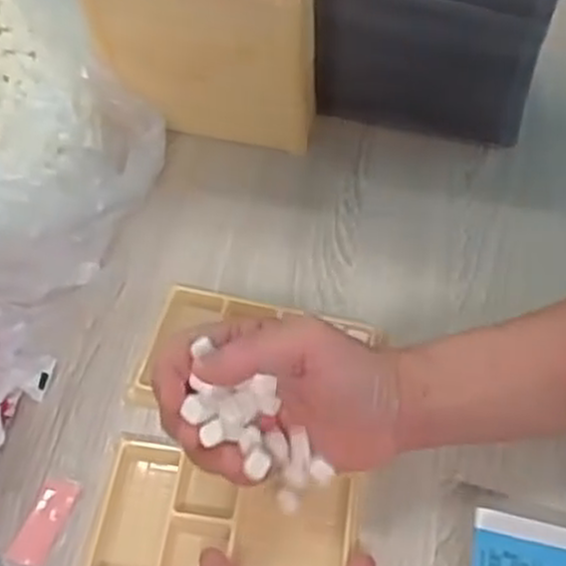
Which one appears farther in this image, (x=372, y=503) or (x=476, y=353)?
(x=372, y=503)

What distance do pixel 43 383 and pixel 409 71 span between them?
0.297 metres

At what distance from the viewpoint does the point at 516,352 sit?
0.377 metres

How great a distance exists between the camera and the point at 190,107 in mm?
530

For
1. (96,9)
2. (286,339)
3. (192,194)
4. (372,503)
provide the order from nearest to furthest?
(286,339) < (372,503) < (96,9) < (192,194)

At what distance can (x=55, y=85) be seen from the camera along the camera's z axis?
521 mm

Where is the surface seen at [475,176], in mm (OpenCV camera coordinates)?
(132, -72, 529)

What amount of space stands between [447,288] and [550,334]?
119 mm

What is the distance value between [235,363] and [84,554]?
0.481ft

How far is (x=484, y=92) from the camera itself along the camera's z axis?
0.497 metres

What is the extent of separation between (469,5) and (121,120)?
0.758 feet

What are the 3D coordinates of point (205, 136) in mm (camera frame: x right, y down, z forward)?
(-56, -106, 560)

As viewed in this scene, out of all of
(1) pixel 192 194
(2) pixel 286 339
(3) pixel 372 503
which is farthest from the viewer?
(1) pixel 192 194

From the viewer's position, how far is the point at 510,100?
0.496 metres

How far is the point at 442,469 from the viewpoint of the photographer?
1.412 ft

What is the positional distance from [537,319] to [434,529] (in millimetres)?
121

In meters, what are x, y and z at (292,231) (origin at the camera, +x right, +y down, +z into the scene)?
(0.006, -0.034, 0.518)

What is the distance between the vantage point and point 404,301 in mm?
487

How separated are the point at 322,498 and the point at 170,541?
0.262 ft

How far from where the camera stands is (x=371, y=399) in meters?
0.372

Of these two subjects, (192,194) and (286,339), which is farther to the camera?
(192,194)

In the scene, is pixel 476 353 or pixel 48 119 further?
pixel 48 119

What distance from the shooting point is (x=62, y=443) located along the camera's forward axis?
45.6 centimetres
